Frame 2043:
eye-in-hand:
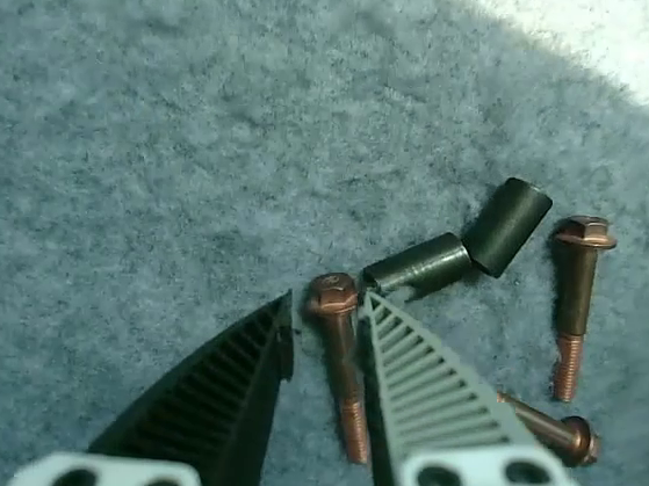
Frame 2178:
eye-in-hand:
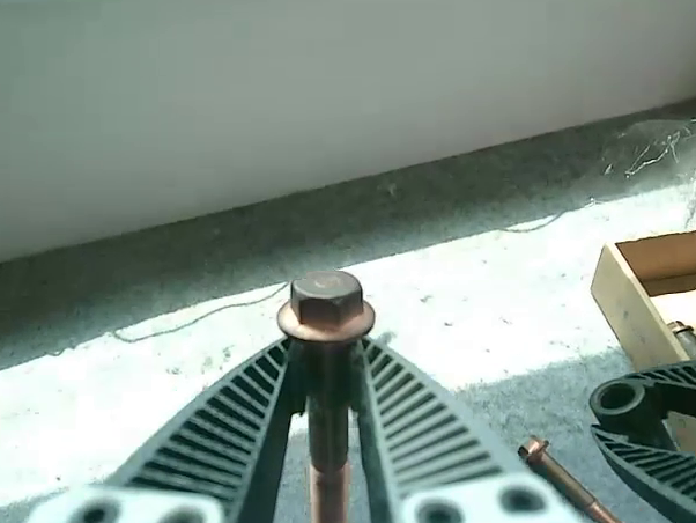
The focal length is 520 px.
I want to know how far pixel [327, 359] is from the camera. 11.5cm
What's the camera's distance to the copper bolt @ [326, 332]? 11.0cm
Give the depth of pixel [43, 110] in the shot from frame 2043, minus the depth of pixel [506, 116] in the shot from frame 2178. -36.7cm
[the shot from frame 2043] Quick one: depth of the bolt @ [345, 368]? 18.2cm
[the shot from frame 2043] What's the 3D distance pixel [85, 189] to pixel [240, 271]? 5.6cm
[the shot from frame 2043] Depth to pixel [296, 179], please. 17.9cm
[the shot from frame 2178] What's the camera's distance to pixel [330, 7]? 41.8cm
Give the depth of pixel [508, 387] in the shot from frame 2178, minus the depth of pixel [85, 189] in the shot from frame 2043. 18.4cm
